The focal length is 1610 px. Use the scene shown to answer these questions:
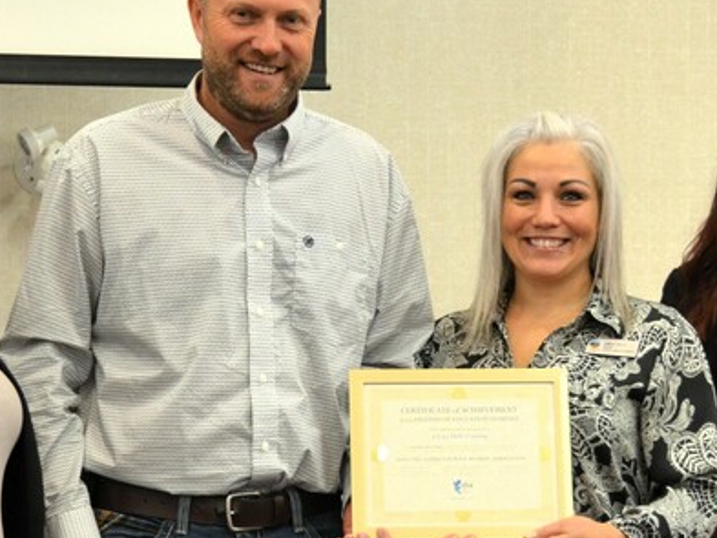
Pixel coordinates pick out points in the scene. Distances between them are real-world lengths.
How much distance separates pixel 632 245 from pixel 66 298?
2030 millimetres

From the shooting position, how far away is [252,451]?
2.29 meters

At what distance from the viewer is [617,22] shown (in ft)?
13.1

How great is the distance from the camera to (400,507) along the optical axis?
2281 millimetres

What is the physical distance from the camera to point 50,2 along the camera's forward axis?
3336 mm

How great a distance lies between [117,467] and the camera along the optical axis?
2295mm

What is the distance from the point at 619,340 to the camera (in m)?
2.34

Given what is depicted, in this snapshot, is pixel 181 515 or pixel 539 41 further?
pixel 539 41

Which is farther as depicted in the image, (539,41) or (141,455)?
(539,41)

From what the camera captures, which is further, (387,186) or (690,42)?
(690,42)

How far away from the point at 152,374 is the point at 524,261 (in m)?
0.57

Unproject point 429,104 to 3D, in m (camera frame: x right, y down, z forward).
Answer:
(0.17, -0.39, 3.89)

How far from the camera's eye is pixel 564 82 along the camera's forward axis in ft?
13.0

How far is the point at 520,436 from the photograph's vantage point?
2.28 meters

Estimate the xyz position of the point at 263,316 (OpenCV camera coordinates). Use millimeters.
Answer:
(-138, 69, 2328)

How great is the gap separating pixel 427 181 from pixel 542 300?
1.49 metres

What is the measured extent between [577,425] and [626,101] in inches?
72.4

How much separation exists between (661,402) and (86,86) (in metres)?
1.69

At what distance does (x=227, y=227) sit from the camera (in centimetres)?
235

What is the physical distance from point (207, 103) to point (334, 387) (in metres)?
0.47

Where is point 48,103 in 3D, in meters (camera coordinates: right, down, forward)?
(-0.70, -0.38, 3.64)
